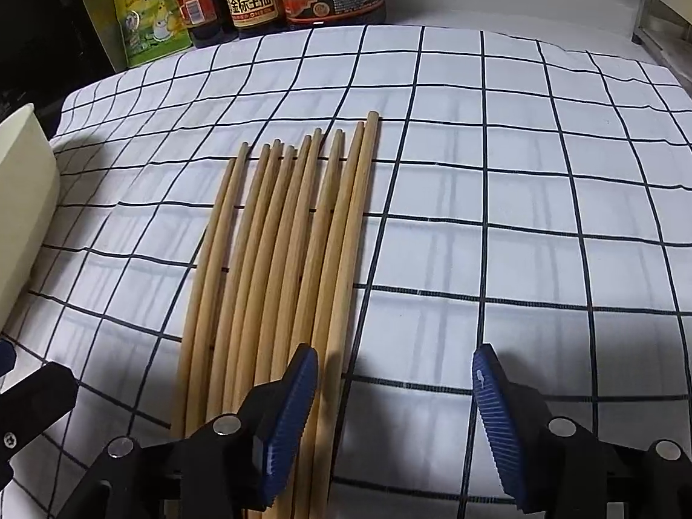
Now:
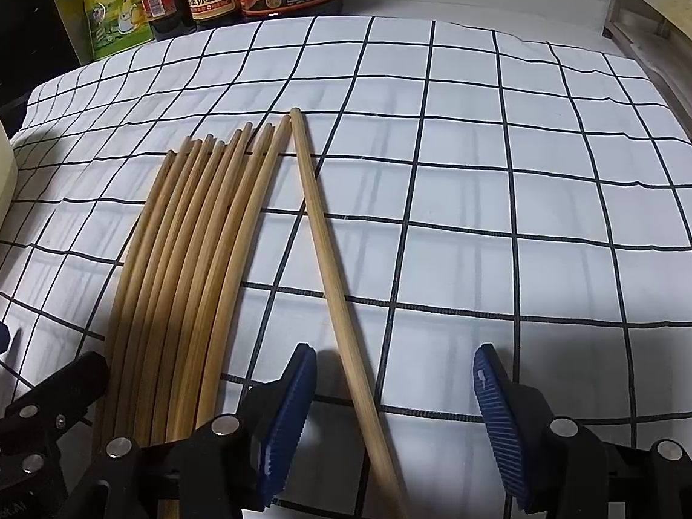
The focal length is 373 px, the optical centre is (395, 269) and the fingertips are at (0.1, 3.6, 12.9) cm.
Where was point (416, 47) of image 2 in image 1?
[469, 57]
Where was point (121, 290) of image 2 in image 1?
[196, 291]
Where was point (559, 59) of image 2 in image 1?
[600, 68]
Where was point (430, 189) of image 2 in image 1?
[503, 193]
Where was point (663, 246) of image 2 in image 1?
out of view
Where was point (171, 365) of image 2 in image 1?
[268, 364]
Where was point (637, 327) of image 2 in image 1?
[688, 315]
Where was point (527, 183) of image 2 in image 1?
[587, 188]
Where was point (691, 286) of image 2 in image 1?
out of view
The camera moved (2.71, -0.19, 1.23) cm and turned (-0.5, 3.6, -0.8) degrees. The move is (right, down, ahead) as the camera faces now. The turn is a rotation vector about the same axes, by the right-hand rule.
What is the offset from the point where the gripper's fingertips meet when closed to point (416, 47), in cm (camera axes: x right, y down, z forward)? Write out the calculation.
In image 1: (469, 57)
Lens distortion: too large to triangulate
Depth ≈ 22.9 cm
Right of the camera ≈ 1.5 cm
Down from the camera ≈ -15.6 cm
Offset = (right, down, depth) - fingertips = (1.5, -15.6, 22.9) - (0.1, 3.6, 12.9) = (1.4, -19.2, 10.0) cm
Between the fingers? no
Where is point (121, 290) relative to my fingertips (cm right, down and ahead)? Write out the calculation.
In image 1: (196, 291)
Lens distortion: too large to triangulate
Depth ≈ 14.0 cm
Right of the camera ≈ -12.8 cm
Down from the camera ≈ 1.0 cm
Offset = (right, down, depth) - fingertips = (-12.8, 1.0, 14.0) - (0.1, 3.6, 12.9) = (-12.9, -2.6, 1.1) cm
Between the fingers? no
